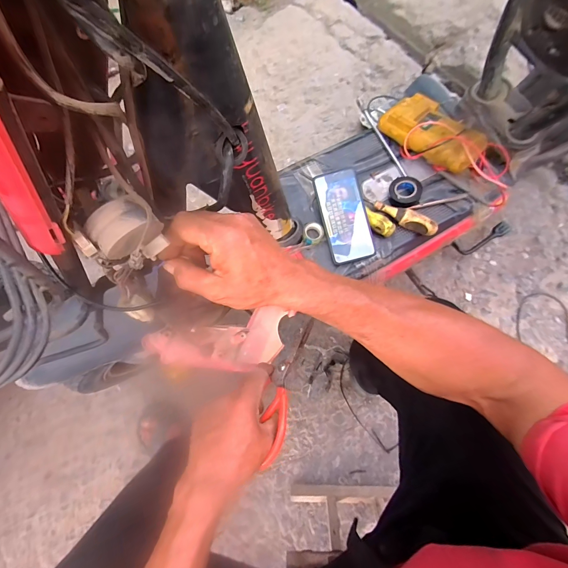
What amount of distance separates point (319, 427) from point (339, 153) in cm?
67.1

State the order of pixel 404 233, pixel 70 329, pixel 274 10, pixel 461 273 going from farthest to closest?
pixel 274 10
pixel 461 273
pixel 404 233
pixel 70 329

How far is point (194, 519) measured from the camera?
29.1 cm

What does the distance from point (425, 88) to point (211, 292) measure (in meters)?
1.199

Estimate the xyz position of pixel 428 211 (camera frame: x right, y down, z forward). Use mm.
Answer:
(278, -141, 586)

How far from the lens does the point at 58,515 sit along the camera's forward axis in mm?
756

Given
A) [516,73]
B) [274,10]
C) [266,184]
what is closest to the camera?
[266,184]

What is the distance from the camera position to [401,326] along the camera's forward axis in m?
0.297

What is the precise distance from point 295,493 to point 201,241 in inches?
29.21

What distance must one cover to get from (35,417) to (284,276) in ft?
3.018

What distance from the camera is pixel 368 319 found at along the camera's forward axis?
0.965 ft

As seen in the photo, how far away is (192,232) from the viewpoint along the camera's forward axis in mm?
256

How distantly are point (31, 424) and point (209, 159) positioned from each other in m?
0.942

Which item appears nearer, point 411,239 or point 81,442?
point 411,239

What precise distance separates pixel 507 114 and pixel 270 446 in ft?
2.350

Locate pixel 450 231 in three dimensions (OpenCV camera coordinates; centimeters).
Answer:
(32.9, -10.5, 60.0)

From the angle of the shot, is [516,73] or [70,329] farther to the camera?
[516,73]

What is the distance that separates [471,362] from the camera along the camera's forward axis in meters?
0.291

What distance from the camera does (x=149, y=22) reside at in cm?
15.4

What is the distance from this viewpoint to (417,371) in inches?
12.04

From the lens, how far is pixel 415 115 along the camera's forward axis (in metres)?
0.575

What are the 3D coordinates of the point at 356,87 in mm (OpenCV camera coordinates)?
(269, -728, 1117)

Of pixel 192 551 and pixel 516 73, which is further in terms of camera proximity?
pixel 516 73
